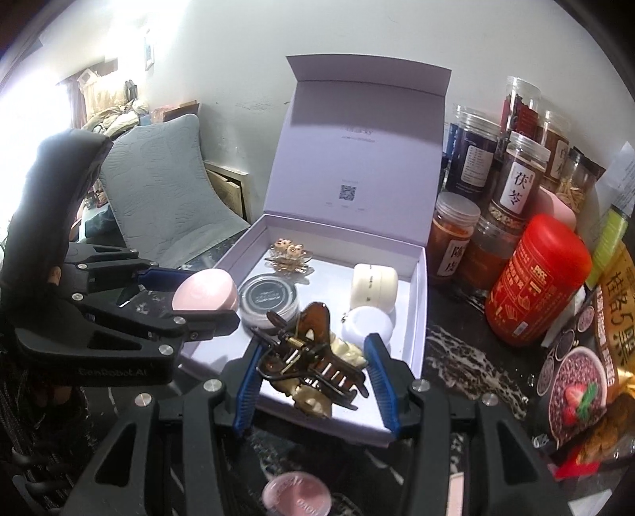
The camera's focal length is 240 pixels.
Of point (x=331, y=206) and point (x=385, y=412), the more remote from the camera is point (x=331, y=206).
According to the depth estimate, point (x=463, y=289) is thirty-one centimetres from the camera.
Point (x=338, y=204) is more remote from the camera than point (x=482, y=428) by twenty-five centimetres.
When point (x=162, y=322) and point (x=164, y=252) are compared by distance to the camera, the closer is point (x=162, y=322).
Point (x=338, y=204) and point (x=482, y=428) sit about twenty-nine centimetres from each other.
